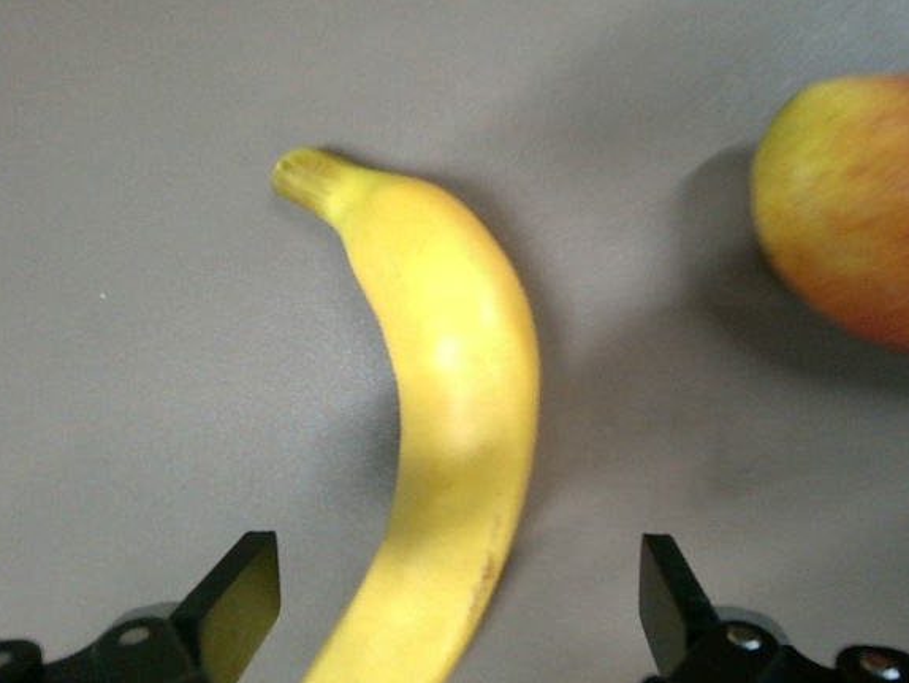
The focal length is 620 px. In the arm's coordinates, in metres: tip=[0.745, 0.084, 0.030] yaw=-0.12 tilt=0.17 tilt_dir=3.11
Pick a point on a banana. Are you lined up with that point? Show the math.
Banana: pixel (447, 473)
Spot straight below the gripper: (459, 567)
Offset right in the picture ≈ 0.000 m
Offset up in the picture ≈ 0.028 m
Picture right, in the arm's axes = (cos(yaw), sin(yaw)) = (cos(-0.12), sin(-0.12)) = (0.993, -0.120)
Picture up, in the arm's axes = (-sin(yaw), cos(yaw)) = (0.120, 0.993)
Move = offset right × picture right + offset up × picture up = 0.000 × (0.993, -0.120) + 0.028 × (0.120, 0.993) = (0.003, 0.028) m
Target = tip + move = (0.745, 0.084) + (0.003, 0.028) = (0.748, 0.112) m
Length of the move = √(0.003² + 0.028²) = 0.028 m
Lined up (within 0.02 m)? 0.028 ≥ 0.02, so no
